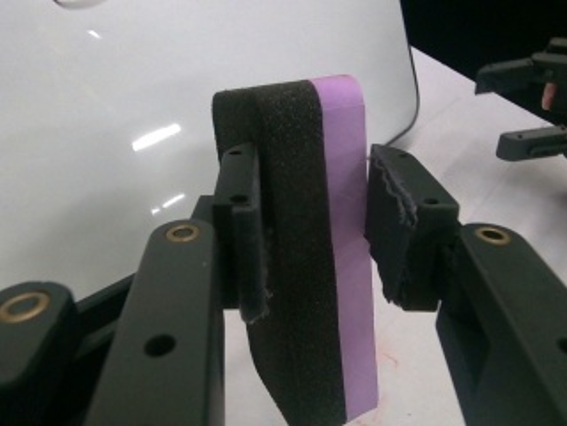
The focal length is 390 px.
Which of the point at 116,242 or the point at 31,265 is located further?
the point at 116,242

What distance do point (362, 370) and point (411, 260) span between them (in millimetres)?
53

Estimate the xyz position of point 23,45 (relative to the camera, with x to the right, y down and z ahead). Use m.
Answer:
(-0.098, -0.063, 0.146)

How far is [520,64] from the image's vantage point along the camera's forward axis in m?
0.296

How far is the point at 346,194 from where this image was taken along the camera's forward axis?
103 mm

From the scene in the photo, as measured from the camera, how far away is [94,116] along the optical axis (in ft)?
0.536

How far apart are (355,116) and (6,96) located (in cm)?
12.9

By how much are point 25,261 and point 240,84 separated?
0.133 metres

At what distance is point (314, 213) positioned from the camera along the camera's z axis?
0.337 ft

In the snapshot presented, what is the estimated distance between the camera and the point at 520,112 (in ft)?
1.518

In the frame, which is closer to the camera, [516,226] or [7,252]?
[7,252]

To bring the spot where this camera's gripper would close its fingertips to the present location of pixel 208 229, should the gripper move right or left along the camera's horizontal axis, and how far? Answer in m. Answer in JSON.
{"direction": "left", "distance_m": 0.021}

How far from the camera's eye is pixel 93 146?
0.164m

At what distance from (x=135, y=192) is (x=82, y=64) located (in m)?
0.057

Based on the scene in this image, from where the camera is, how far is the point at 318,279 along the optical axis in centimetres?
10.6

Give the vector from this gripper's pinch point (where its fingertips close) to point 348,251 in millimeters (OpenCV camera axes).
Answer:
(11, 15, -1)

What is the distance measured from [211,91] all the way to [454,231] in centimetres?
15.7

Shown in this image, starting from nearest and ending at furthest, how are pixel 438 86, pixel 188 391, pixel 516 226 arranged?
pixel 188 391, pixel 516 226, pixel 438 86

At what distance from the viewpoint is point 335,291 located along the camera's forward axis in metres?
0.107

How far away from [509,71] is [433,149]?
0.095 m

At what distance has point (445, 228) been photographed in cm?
7.7

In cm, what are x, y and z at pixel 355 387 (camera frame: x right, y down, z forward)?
(2.2, 5.3, 11.5)

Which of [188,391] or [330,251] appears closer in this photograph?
[188,391]

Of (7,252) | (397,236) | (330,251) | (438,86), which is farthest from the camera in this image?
(438,86)

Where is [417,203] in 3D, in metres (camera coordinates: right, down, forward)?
(0.027, -0.002, 0.076)

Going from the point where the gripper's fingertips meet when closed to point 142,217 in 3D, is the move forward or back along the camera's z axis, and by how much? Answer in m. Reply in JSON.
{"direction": "forward", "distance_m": 0.071}

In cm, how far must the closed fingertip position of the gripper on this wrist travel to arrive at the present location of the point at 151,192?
10.1
